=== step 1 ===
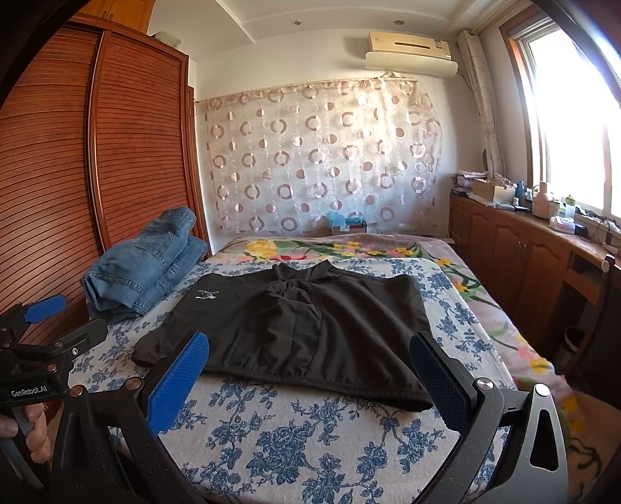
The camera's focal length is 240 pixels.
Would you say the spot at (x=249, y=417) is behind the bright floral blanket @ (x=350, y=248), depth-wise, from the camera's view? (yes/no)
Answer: no
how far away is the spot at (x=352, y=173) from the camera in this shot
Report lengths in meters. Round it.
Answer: 2.0 m
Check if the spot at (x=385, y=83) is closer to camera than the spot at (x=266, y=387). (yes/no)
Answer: no
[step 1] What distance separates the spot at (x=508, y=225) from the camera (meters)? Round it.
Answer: 1.1 m
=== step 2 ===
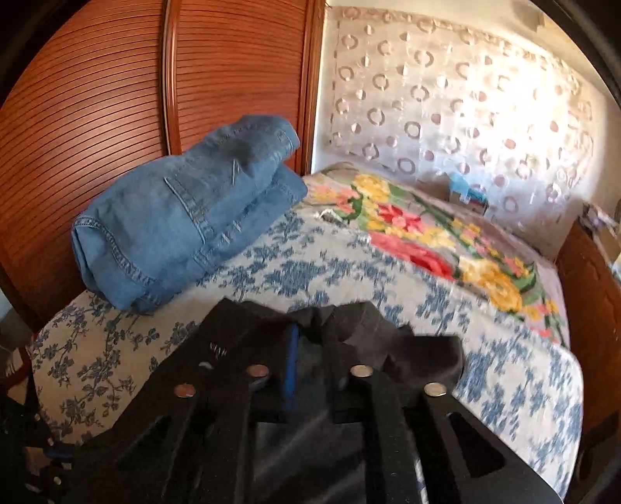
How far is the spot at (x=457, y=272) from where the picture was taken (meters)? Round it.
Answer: 0.7 m
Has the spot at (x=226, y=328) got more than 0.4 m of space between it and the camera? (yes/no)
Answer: no
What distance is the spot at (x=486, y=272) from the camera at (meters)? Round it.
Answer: 0.7 m
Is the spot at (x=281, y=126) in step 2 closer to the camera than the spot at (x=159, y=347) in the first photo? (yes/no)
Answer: yes
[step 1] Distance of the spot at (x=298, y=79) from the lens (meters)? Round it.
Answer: 1.7 m
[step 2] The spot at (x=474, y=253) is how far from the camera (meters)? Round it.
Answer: 0.8 m
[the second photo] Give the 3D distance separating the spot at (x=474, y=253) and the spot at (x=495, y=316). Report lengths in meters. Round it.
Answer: 0.7 m
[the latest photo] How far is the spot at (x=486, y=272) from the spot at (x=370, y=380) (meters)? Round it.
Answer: 0.9 m
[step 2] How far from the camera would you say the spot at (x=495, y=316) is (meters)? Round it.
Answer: 0.2 m
